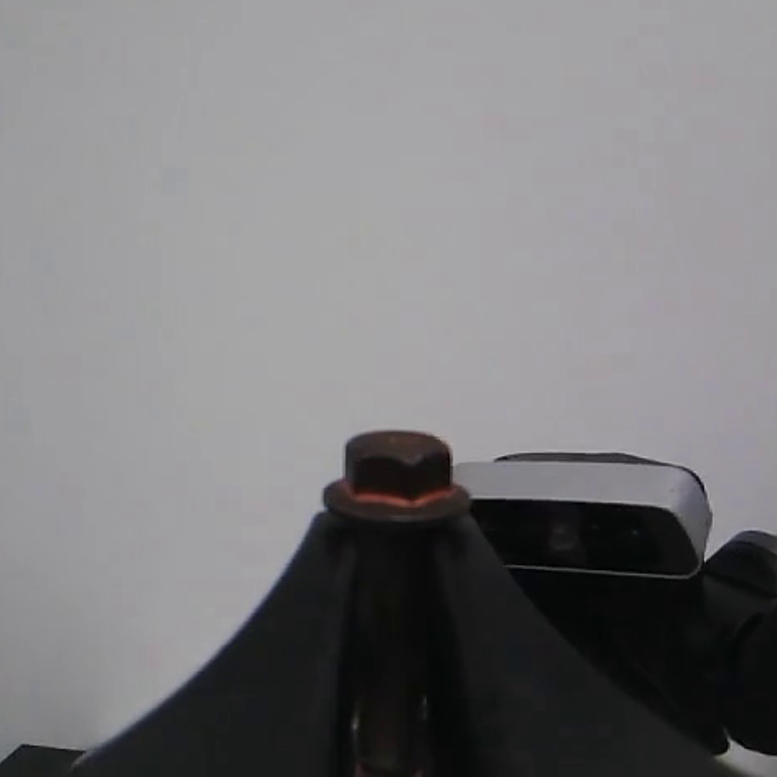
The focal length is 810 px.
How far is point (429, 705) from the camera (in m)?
0.106
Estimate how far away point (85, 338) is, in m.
0.727
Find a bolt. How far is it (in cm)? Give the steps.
Location: (399, 470)
Endpoints: (344, 465), (450, 465)
Apparent span = 450 − 344 = 106 px
Real span ≈ 1.4 cm
Distance from the camera = focal length × real span / apparent span = 810 × 1.4 / 106 = 10.7 cm
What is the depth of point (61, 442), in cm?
74.2
